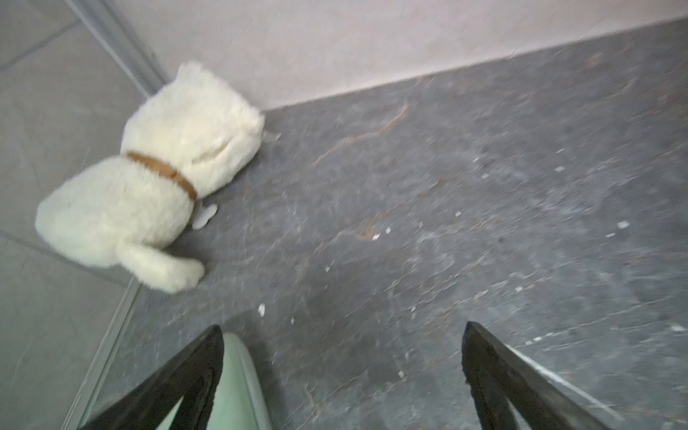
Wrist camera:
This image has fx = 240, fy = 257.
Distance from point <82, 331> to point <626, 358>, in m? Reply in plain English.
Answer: 0.494 m or so.
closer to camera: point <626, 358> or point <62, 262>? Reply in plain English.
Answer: That's point <626, 358>.
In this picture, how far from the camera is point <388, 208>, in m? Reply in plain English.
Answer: I'd estimate 0.285 m.
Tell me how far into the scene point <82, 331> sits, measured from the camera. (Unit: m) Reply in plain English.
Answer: Approximately 0.261 m.
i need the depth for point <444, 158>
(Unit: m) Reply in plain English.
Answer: Roughly 0.313 m.
